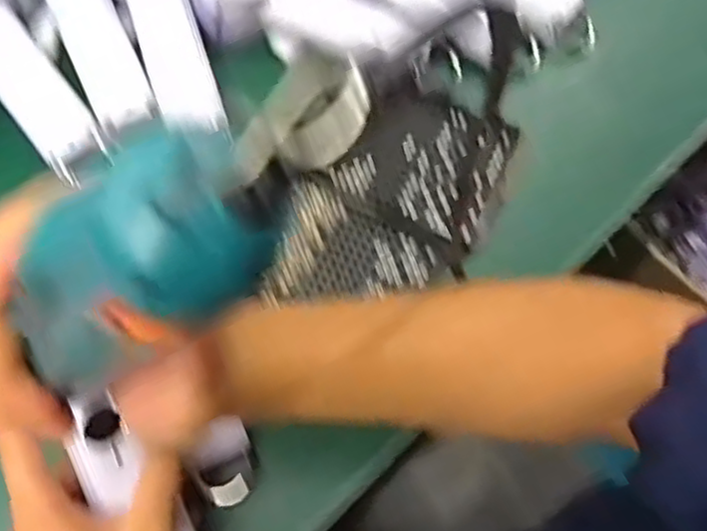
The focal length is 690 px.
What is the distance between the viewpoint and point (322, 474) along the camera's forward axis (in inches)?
17.39

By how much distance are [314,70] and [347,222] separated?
0.116 m

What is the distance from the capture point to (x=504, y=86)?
0.483 m

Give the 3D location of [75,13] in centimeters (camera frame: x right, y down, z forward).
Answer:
(-19.3, -17.4, 44.4)

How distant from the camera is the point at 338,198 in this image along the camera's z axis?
44.5 cm

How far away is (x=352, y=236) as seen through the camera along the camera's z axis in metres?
0.440

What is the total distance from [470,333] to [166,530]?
0.167 meters

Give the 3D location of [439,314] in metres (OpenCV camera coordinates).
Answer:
(0.035, 0.020, 0.316)

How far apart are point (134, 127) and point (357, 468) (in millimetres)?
262

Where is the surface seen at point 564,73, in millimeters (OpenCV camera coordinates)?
(140, -133, 482)

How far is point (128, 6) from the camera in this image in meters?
0.449

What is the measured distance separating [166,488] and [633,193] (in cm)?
34.8

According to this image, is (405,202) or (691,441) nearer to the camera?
(691,441)

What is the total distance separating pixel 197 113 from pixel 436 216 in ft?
0.564

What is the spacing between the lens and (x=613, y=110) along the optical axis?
491 millimetres

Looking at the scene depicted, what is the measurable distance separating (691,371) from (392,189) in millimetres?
194

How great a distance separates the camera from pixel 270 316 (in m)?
0.297

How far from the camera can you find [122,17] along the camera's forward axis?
45.7 centimetres

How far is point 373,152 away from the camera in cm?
45.5
